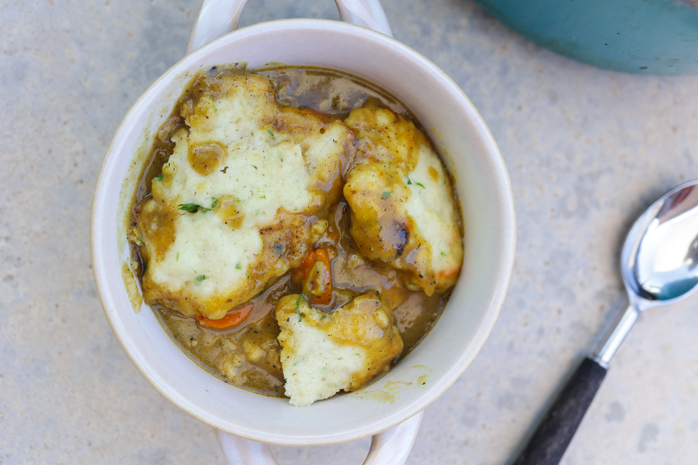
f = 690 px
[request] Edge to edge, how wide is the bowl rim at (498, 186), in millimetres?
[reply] Just about 139 millimetres.
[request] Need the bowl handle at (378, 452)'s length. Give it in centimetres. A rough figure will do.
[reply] My estimate is 7 centimetres.
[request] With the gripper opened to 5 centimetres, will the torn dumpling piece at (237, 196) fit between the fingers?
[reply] no
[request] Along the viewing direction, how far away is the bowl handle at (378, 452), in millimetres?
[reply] Its depth is about 242 millimetres.
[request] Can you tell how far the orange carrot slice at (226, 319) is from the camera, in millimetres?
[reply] 250 millimetres from the camera.
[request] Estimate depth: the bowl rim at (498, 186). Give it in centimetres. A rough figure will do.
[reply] Depth: 23 centimetres.
